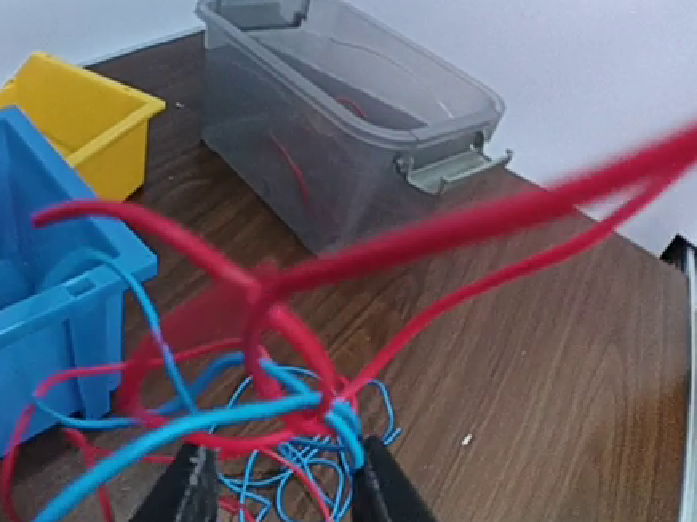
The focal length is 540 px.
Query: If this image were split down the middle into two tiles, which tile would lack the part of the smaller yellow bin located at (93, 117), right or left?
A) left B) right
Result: B)
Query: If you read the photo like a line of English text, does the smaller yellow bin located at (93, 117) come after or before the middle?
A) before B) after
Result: A)
